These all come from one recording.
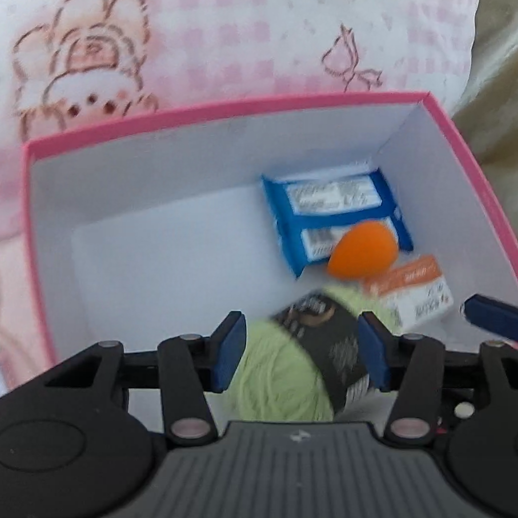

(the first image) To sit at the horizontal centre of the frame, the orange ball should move left.
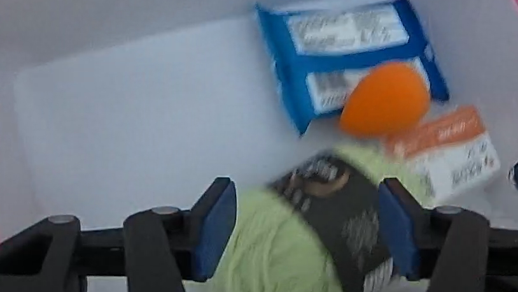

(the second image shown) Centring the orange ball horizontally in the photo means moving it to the left.
